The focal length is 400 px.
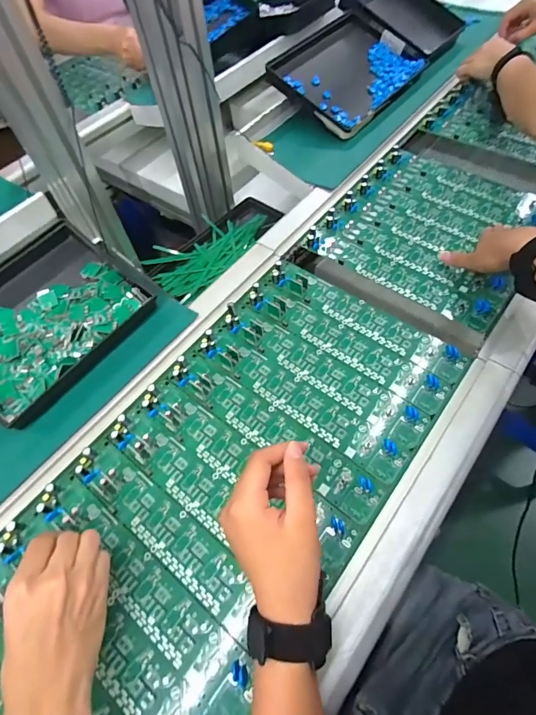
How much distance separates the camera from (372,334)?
1.658 feet

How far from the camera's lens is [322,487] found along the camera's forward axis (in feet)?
1.34

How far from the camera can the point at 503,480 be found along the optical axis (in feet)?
3.42

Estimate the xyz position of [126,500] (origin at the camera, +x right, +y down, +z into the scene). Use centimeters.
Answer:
(-14.7, 15.0, 42.1)

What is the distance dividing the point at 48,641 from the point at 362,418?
33.7cm

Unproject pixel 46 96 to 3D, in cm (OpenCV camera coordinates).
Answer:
(-24.7, -29.1, 44.9)

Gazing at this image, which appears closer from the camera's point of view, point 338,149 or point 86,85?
point 338,149

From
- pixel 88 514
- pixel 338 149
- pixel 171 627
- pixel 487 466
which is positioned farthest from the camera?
pixel 487 466

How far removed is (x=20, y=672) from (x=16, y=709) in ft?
0.07

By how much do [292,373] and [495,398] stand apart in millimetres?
225

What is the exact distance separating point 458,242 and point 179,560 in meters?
0.54

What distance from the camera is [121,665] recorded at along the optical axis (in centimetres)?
34.5

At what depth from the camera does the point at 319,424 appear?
447 millimetres

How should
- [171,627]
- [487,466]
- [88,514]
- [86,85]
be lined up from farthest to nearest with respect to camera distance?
[487,466], [86,85], [88,514], [171,627]

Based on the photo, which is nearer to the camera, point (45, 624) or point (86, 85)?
point (45, 624)

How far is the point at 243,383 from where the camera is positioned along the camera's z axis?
18.95 inches

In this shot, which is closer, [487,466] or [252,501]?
[252,501]

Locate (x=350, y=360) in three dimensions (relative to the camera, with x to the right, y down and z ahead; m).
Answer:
(0.100, 0.004, 0.488)

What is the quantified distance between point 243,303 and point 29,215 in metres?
0.39

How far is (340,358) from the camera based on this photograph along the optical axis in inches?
19.35

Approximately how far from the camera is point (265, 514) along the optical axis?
276mm

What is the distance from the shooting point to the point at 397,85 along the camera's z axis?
776 mm

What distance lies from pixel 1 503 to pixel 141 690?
23.2cm
